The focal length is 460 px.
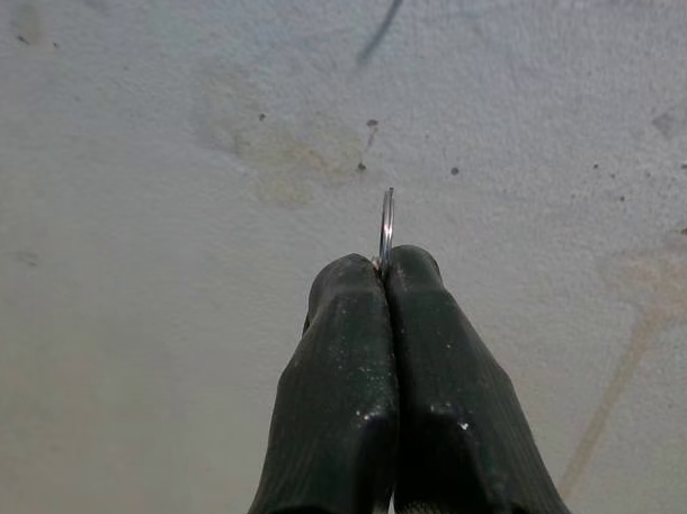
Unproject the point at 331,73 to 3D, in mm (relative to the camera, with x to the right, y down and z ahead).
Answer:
(-6, -100, 247)

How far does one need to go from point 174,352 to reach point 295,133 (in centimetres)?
22.0

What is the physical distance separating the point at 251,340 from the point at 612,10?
0.965 ft

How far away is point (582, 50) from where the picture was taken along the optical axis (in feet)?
0.674

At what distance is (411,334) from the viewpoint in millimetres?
68

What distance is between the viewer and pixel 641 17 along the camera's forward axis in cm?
19.4

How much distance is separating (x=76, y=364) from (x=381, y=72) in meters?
0.389

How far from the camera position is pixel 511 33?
0.694 feet

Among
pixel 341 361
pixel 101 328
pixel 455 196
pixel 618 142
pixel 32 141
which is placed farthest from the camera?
pixel 101 328

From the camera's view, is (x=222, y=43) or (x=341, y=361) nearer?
(x=341, y=361)

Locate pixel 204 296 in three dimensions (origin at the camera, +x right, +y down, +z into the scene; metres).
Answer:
(-0.104, 0.029, 0.344)

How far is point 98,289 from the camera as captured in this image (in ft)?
1.243

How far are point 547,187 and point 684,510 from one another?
9.06 inches

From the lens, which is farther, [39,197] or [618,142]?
[39,197]

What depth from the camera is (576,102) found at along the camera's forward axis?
8.46 inches

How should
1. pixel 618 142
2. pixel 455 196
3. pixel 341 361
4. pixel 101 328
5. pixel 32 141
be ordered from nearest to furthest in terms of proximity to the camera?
pixel 341 361, pixel 618 142, pixel 455 196, pixel 32 141, pixel 101 328

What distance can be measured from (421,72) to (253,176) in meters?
0.121

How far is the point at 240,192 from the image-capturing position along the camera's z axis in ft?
0.977

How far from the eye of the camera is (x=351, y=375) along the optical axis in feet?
0.196

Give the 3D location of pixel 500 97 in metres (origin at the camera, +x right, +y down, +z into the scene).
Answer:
(0.078, -0.079, 0.225)

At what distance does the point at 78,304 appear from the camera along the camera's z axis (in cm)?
39.5

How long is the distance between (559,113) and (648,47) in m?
0.042

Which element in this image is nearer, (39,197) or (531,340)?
(531,340)
